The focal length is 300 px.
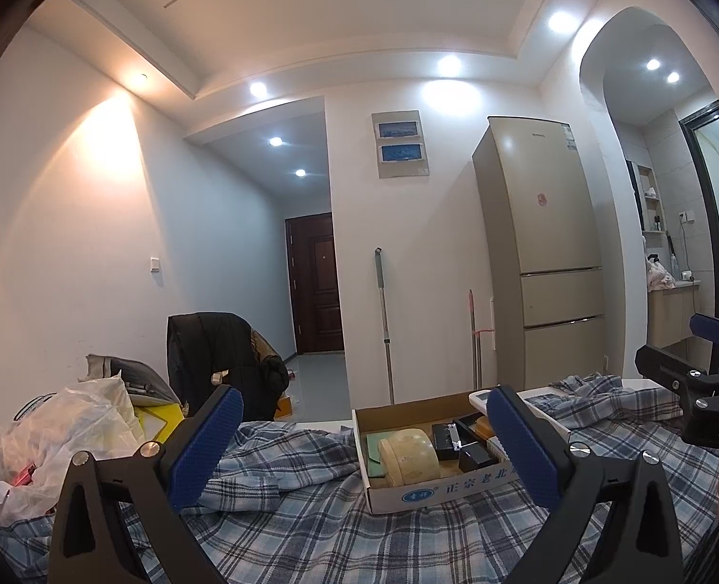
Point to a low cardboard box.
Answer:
[414,492]

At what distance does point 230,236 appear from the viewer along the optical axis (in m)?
2.84

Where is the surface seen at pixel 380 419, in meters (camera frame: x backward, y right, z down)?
(-0.403, 0.030, 0.186)

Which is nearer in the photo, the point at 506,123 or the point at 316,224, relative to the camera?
the point at 506,123

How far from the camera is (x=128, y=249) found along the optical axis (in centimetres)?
143.0

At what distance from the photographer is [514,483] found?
23.2cm

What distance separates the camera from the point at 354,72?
1.66m

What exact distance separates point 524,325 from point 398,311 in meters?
0.75

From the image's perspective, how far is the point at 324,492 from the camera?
0.27 metres

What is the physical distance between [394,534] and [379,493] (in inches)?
1.73

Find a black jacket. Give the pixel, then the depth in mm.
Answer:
[222,360], 1340 mm

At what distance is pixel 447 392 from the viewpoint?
5.562ft

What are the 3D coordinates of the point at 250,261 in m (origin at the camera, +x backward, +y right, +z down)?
(-3.283, -1.281, -0.358)

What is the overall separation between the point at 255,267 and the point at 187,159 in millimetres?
1636

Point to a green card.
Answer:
(374,451)

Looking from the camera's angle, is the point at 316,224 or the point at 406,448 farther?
the point at 316,224

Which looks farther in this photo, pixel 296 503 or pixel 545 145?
pixel 545 145

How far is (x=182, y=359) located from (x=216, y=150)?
219.6 centimetres

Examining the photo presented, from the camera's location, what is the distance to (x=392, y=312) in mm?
1747

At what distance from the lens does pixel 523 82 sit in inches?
63.18
